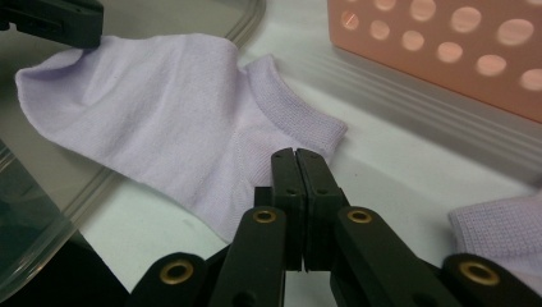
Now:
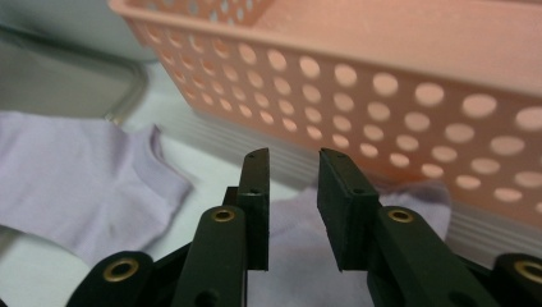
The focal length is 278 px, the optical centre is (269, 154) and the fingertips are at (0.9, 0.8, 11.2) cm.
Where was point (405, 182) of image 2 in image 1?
out of view
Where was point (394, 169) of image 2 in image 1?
out of view
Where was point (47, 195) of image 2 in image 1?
[158, 136]
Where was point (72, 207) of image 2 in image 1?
[188, 155]
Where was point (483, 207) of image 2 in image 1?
out of view
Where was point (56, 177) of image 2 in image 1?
[166, 114]
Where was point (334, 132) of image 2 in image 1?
out of view
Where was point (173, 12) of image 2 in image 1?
out of view
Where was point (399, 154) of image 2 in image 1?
out of view
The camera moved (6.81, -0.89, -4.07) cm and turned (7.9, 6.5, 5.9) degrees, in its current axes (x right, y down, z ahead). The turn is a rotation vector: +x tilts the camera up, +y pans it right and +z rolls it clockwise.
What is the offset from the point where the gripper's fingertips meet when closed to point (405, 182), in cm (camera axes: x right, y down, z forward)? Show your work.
Match in image 1: out of view, so can't triangulate
Depth by eye ≈ 14.3 cm
Right of the camera = (x - centre x) * depth / focal length = (405 - 269) * 14.3 / 278 = 7.0 cm
Down from the camera = (y - centre y) * depth / focal length = (182 - 154) * 14.3 / 278 = 1.4 cm
From the fingertips = (right, down, depth) - fingertips = (7.0, 1.4, 14.3) - (0.9, 0.8, 11.2) = (6.1, 0.6, 3.1) cm
Between the fingers? no
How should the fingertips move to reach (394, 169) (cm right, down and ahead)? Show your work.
Match in image 1: out of view, so can't triangulate
Depth by eye ≈ 14.1 cm
Right of the camera = (x - centre x) * depth / focal length = (394 - 269) * 14.1 / 278 = 6.3 cm
Down from the camera = (y - centre y) * depth / focal length = (169 - 154) * 14.1 / 278 = 0.8 cm
From the fingertips = (right, down, depth) - fingertips = (6.3, 0.8, 14.1) - (0.9, 0.8, 11.2) = (5.4, 0.0, 2.9) cm
Between the fingers? no
